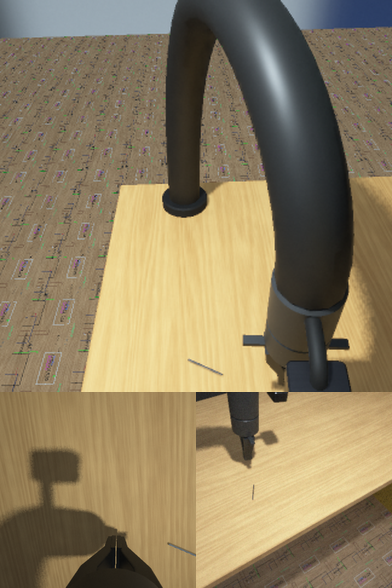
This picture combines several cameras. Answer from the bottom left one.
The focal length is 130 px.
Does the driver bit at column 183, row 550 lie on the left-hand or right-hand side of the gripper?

Right

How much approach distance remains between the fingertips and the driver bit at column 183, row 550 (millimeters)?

Approx. 26 mm

